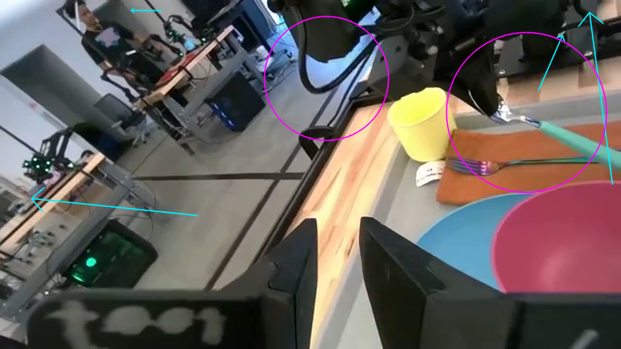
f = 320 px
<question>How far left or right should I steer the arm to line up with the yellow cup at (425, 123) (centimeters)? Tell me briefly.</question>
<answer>Looks like 14.6cm to the right.</answer>
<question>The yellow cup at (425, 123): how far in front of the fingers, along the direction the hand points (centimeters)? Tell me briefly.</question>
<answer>34.1cm or so.</answer>
